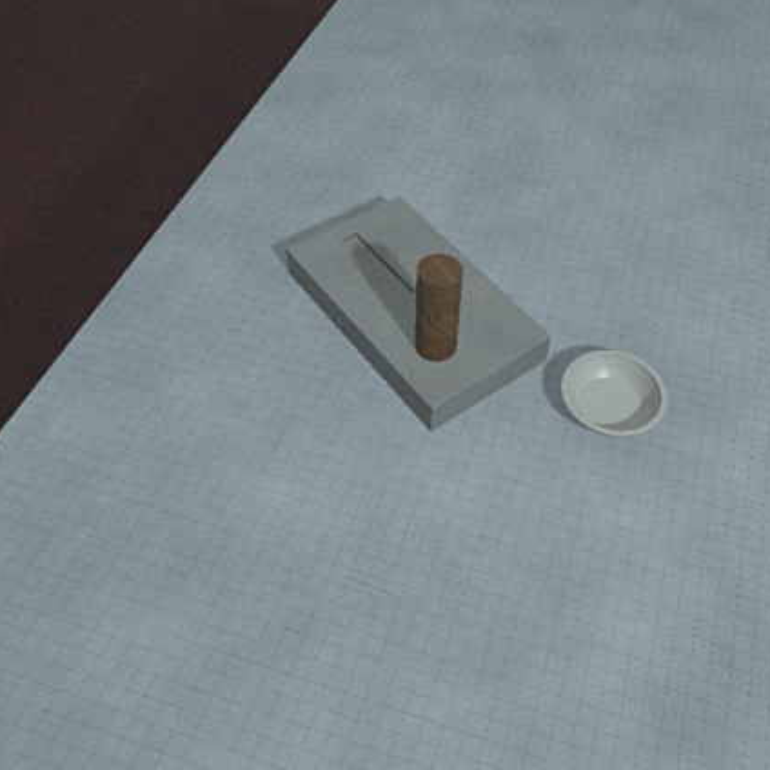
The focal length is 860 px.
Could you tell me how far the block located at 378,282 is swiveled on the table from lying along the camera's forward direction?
About 34 degrees.
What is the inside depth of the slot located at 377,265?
About 0.4 cm.
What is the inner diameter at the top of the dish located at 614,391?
About 5.7 cm.
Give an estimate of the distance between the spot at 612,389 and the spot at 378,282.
About 16.3 cm.
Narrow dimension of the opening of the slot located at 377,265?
About 1.2 cm.
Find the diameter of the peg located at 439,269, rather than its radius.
About 2.6 cm.
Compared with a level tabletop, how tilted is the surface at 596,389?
About 2 degrees.
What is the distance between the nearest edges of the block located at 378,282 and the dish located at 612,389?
About 1.9 cm.
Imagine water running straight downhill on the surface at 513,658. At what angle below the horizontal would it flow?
About 0 degrees.
